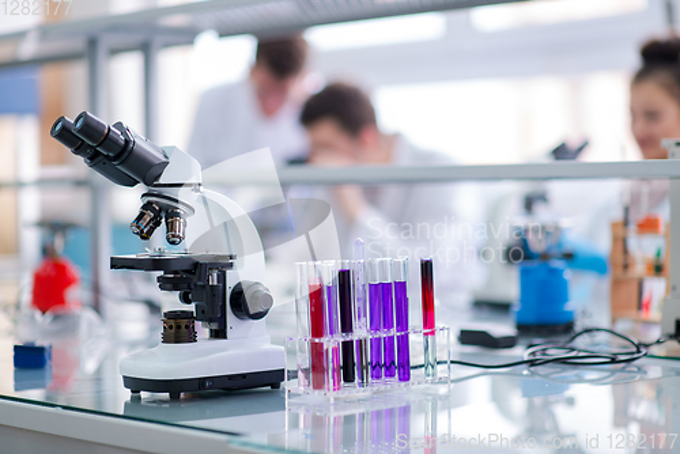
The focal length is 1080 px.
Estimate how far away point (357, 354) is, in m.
1.27
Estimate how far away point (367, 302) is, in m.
1.29
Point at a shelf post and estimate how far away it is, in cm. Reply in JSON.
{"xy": [95, 180], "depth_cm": 191.5}
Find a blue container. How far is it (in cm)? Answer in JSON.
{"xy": [544, 295], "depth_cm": 171.3}
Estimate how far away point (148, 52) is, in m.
2.06
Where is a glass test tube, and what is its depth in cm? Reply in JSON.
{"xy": [332, 320], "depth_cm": 127.0}
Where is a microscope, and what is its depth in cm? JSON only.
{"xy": [189, 269], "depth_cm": 131.8}
